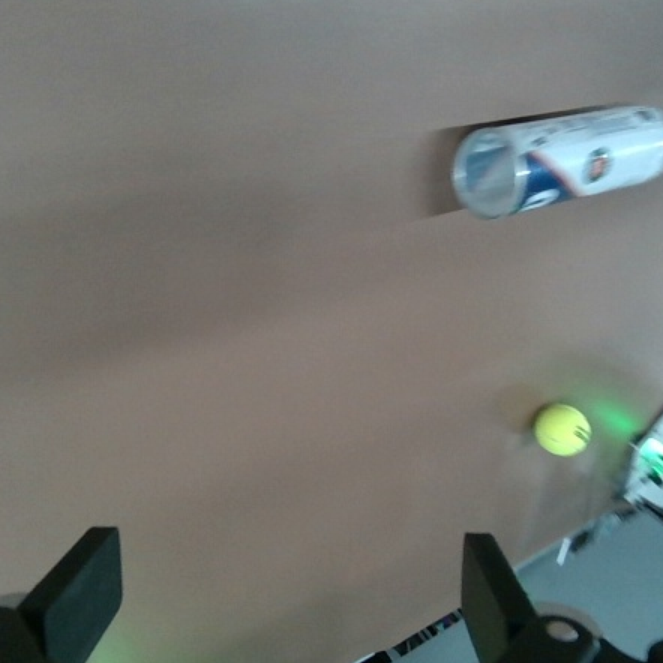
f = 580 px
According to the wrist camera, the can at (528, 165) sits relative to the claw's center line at 7.1 inches up.
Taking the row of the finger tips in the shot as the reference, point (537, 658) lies below it.
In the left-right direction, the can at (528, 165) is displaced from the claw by 6.7 inches to the right.
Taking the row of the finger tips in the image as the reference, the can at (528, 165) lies above it.
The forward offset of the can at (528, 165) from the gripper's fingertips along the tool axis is 12.6 inches.
